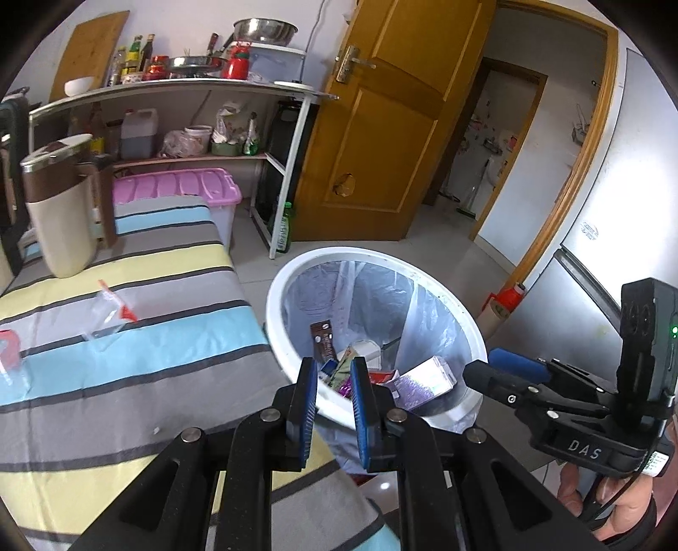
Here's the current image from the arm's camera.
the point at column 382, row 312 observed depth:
38.2 cm
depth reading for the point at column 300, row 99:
108.3 cm
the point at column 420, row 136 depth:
119.5 cm
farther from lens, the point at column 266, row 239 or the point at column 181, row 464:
the point at column 266, row 239
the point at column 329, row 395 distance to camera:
16.6 cm
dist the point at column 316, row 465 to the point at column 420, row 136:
143.8 cm
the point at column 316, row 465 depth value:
13.0 cm
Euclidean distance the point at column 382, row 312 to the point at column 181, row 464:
35.3 cm
